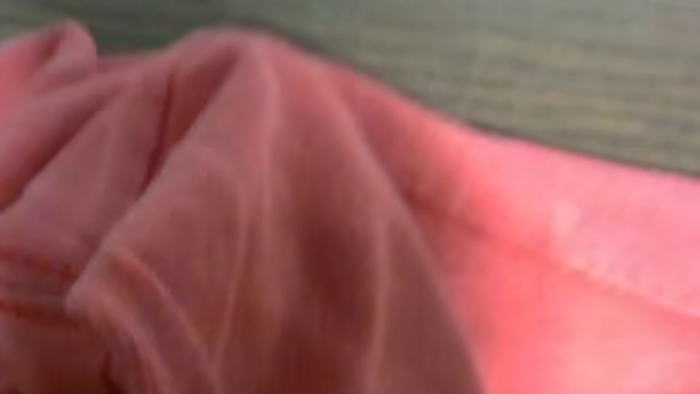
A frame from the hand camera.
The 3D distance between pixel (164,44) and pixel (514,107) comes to 8.4 centimetres.
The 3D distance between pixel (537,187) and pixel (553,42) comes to 4.1 centimetres.
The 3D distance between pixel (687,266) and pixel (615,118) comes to 3.9 centimetres.
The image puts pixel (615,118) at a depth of 20.0 centimetres.
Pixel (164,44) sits 16.2 centimetres from the camera.
